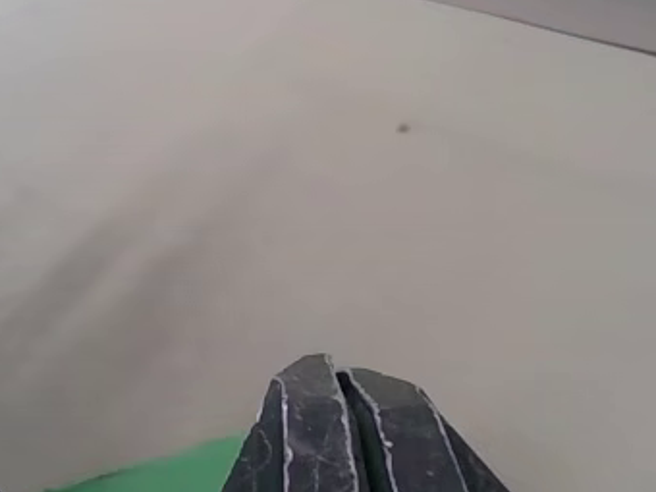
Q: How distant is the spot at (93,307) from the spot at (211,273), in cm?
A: 3.3 centimetres.
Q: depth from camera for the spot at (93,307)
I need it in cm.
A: 20.1 centimetres.
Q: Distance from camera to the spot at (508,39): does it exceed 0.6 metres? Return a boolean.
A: False
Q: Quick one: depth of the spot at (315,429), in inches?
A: 2.9 inches.
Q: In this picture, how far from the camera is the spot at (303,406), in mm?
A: 77 millimetres.
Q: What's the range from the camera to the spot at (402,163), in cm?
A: 22.9 centimetres.
